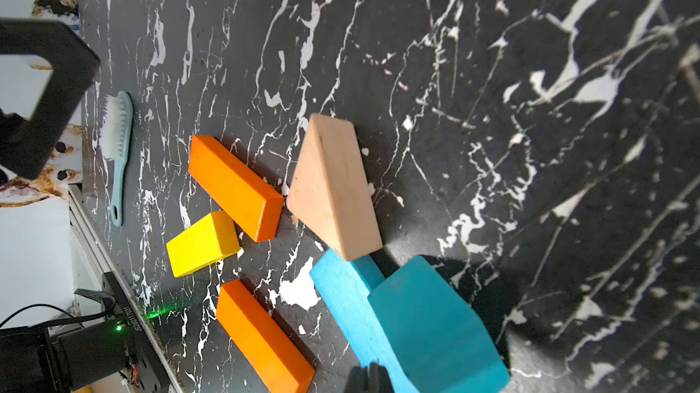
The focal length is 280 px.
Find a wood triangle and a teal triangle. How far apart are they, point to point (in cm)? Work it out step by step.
Wood triangle: at (333, 187), depth ≈ 11.3 cm
Teal triangle: at (433, 331), depth ≈ 9.3 cm
Offset in the image plane ≈ 5.9 cm
Depth offset = 11.3 − 9.3 = 2.0 cm
Total distance = √(offset in the image plane² + depth offset²) = √(5.9² + 2.0²) = 6.2 cm
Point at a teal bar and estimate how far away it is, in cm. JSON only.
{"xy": [342, 287], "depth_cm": 13.2}
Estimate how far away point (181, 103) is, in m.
0.23
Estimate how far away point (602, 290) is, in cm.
9.0
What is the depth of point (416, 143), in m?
0.12
